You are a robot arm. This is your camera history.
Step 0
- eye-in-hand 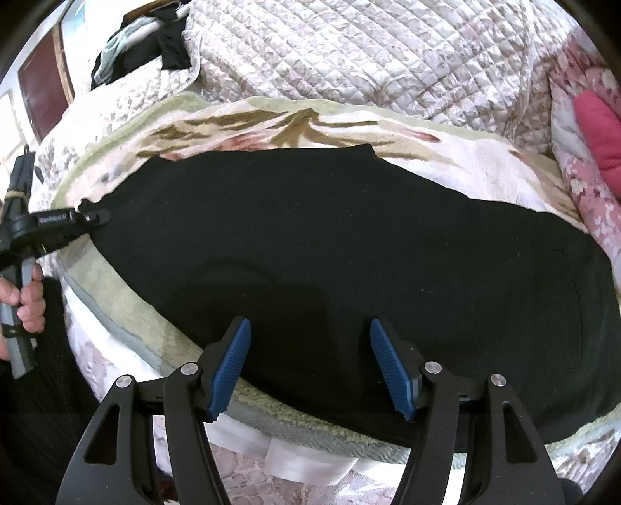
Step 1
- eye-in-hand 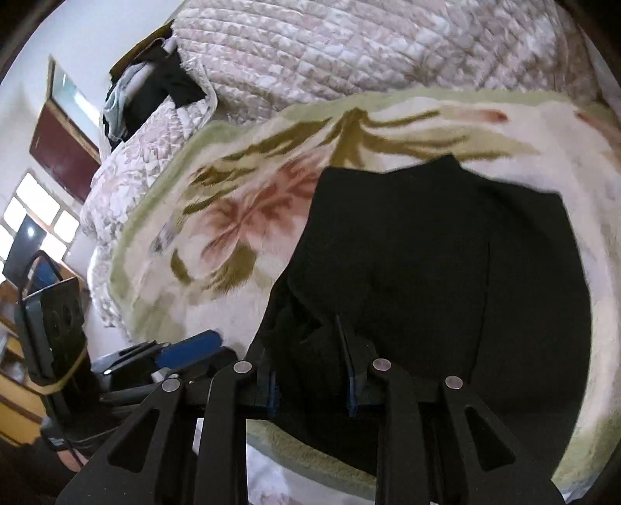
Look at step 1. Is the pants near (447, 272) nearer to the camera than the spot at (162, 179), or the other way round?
The pants near (447, 272).
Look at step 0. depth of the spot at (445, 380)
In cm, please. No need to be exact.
~6 cm.
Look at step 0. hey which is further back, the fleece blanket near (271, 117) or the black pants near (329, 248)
The fleece blanket.
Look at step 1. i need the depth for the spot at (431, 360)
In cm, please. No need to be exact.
~10 cm.
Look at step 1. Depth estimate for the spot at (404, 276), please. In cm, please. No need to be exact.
~12 cm.
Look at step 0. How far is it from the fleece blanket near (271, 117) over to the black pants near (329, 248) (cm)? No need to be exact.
~34 cm.
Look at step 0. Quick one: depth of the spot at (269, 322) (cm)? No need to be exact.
~13 cm.
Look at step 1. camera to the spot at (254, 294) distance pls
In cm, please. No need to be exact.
~20 cm.
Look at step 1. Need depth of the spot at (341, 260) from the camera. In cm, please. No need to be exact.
~14 cm.
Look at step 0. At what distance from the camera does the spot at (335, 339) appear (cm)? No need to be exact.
~12 cm.
